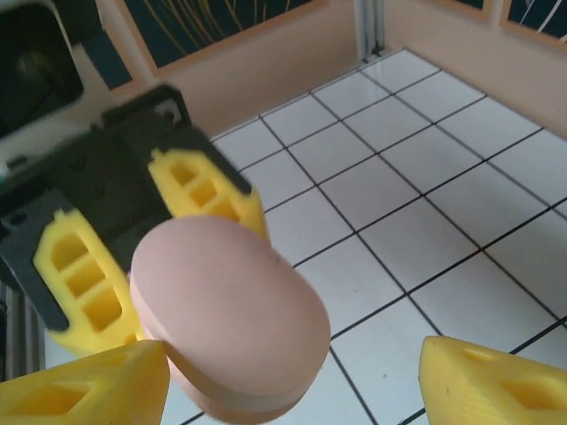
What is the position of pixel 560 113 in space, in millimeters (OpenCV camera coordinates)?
(357, -128, 495)

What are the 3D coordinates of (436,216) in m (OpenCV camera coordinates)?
(0.185, 0.005, 0.466)

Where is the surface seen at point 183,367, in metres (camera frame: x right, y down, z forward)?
(-0.023, 0.036, 0.089)

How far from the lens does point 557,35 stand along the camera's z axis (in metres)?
0.45

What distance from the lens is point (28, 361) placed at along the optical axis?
1.478 ft

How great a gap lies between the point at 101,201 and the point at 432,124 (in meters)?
0.53

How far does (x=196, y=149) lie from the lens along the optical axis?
147mm

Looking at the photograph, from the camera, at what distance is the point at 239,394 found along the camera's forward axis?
0.09 meters

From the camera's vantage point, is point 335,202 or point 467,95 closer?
point 335,202

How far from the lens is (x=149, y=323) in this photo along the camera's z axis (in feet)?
0.31

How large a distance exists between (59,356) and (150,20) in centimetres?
48.3

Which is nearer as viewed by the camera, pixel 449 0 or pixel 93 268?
pixel 93 268

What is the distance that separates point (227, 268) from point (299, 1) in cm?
68.3

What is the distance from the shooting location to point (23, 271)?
0.12 m

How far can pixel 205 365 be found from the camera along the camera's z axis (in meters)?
0.09

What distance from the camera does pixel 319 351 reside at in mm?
97

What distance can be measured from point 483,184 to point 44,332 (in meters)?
0.58

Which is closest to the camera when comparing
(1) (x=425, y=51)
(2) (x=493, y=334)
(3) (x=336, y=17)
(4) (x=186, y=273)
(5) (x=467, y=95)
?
(4) (x=186, y=273)

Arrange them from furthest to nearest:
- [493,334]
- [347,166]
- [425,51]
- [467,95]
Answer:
1. [425,51]
2. [467,95]
3. [347,166]
4. [493,334]

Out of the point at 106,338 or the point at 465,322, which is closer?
the point at 106,338

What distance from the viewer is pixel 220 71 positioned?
0.68 metres

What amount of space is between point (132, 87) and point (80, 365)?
0.64m

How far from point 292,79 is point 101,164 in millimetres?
652
